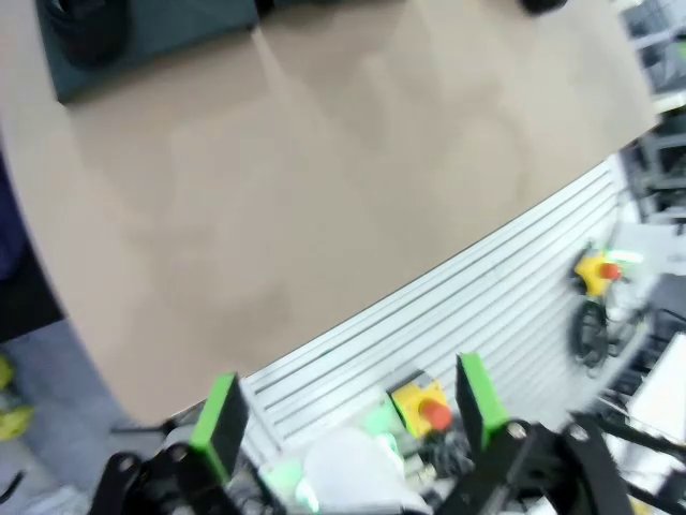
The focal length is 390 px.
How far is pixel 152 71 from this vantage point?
0.348m

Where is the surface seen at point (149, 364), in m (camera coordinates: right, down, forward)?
(-0.211, 0.107, 0.369)

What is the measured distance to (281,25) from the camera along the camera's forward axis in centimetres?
39.2

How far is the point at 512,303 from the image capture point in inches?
27.84

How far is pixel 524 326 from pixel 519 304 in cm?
5.2

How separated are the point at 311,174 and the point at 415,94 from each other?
0.176 metres

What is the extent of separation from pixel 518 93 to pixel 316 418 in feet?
1.967

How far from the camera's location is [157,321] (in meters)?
0.371

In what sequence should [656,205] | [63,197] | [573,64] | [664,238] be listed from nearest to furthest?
[63,197] < [573,64] < [664,238] < [656,205]

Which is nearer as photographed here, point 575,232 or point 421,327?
point 421,327

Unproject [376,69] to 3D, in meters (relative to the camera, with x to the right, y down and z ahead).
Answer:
(0.037, -0.240, 0.437)

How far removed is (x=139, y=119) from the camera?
349 millimetres

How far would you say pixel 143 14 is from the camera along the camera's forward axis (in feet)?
0.900

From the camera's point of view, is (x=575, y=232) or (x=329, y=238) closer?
(x=329, y=238)

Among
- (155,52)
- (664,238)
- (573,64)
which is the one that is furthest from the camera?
(664,238)

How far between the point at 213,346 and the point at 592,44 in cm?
86.5

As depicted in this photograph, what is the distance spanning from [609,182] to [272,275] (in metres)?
0.866

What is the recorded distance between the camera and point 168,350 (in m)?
0.376

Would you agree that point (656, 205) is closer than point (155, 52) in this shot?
No

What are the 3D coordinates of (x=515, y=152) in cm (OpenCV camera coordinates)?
(24.8, -16.4, 51.8)

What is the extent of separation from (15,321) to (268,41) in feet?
2.809

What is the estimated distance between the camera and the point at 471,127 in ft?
1.602

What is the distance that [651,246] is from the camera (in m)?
0.682
